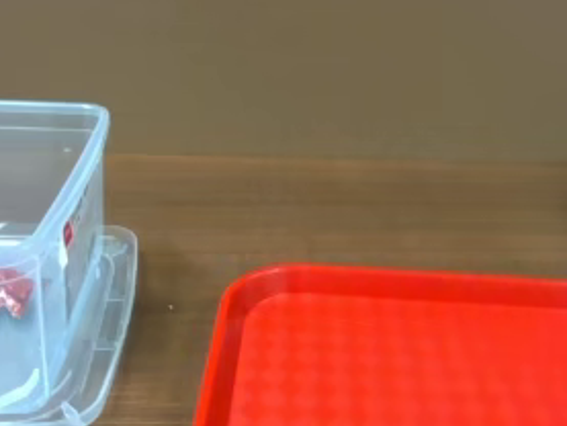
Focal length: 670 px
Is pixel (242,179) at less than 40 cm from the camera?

no

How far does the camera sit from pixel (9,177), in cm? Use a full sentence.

From where the picture was taken, pixel (9,177) is about 42.5 cm away.

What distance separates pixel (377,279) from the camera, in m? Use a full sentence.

From where the picture was taken, pixel (377,279) is about 0.425 m away.

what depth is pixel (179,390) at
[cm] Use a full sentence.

The distance from the camera to pixel (179,390) is 34.9 cm.

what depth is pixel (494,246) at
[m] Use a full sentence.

In this image, the depth of pixel (494,246) is roughly 0.496 m.

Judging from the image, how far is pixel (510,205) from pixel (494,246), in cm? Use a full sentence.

The real-world distance between pixel (510,205) and pixel (494,246) is approximately 7.6 cm.

